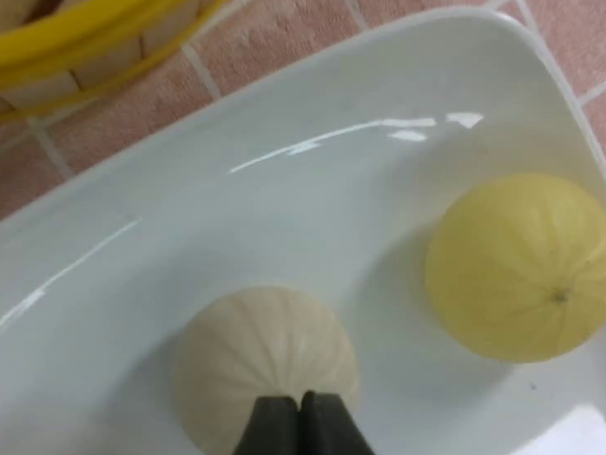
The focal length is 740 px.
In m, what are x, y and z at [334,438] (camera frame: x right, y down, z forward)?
(0.004, 0.028, 0.098)

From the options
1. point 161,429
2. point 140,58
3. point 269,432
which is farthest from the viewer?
point 161,429

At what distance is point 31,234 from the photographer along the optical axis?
7.68 inches

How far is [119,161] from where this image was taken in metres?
0.20

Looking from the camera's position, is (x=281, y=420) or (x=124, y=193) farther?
(x=124, y=193)

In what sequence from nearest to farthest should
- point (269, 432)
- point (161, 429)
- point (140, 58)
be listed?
point (269, 432)
point (140, 58)
point (161, 429)

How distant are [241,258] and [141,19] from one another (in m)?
0.08

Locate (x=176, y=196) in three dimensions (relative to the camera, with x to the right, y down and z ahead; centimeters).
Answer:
(-3.6, -0.9, 20.9)

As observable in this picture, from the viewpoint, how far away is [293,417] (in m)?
0.10

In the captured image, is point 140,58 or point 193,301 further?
point 193,301

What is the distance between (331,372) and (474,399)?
7.0 centimetres

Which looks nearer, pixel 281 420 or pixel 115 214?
pixel 281 420

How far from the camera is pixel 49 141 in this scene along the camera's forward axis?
0.676ft

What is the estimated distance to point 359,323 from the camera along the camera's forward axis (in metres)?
0.22

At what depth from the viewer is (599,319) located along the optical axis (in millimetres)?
205

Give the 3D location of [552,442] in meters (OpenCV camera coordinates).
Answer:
(0.079, 0.068, 0.240)

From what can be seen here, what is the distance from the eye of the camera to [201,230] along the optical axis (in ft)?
0.70

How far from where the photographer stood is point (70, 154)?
0.21 meters

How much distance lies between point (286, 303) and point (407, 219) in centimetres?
5.2

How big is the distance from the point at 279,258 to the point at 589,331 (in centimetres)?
8.7

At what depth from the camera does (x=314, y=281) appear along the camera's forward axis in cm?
22.1

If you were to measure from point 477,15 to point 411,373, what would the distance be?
0.10 metres

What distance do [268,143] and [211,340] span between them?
0.06 metres
